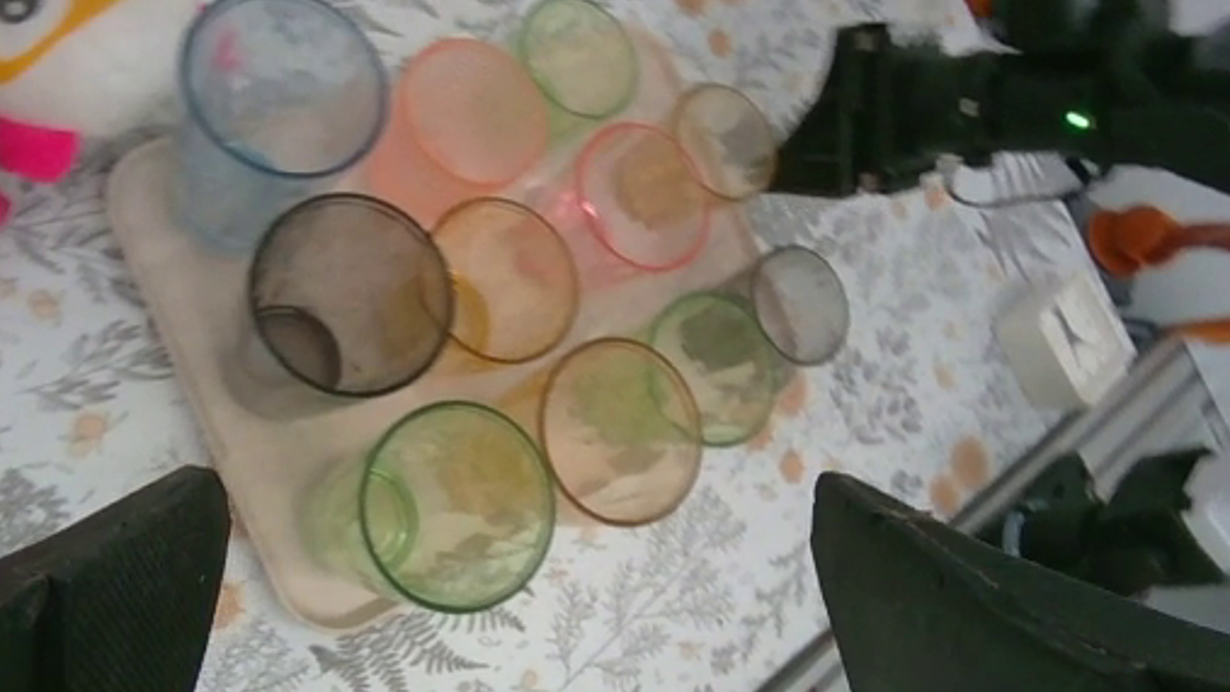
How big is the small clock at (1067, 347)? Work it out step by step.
Actual size: about 9.9 cm
Endpoints: (1034, 287), (1096, 400)
Size in the image = sqrt((1096 - 1034)^2 + (400 - 287)^2) = 129 px
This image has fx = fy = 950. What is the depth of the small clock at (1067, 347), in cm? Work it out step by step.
Distance from the camera = focal length * actual size / size in the image = 950 * 9.9 / 129 = 72.9 cm
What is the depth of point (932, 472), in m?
0.690
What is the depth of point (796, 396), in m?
0.648
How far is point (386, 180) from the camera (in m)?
0.510
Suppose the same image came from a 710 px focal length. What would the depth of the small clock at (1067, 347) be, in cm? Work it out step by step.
Distance from the camera = focal length * actual size / size in the image = 710 * 9.9 / 129 = 54.5 cm
